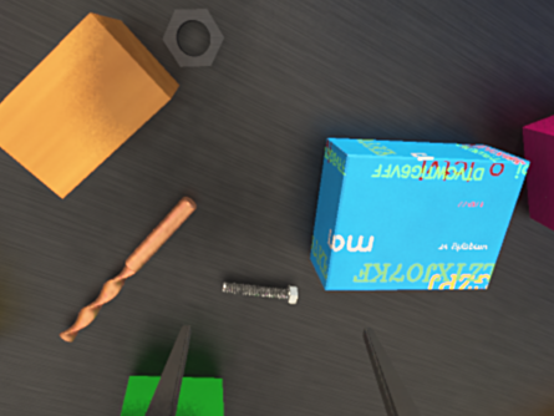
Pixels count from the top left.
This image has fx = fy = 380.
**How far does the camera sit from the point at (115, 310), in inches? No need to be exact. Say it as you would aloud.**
Seven inches

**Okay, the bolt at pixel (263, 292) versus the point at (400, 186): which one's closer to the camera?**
The point at (400, 186)

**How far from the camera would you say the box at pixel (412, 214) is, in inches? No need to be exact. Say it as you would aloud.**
Six inches

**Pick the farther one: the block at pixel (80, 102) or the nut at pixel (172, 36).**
The nut

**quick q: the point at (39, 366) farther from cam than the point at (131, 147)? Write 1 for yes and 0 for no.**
1

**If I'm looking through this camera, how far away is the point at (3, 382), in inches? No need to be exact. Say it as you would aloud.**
Eight inches

